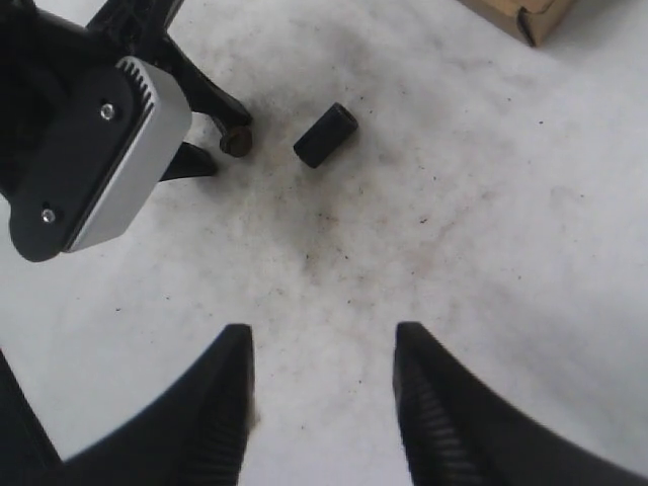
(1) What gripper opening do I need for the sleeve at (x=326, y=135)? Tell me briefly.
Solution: Just about 1.8 centimetres.
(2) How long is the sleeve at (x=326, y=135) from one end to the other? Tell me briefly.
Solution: Around 3.6 centimetres, longest side.
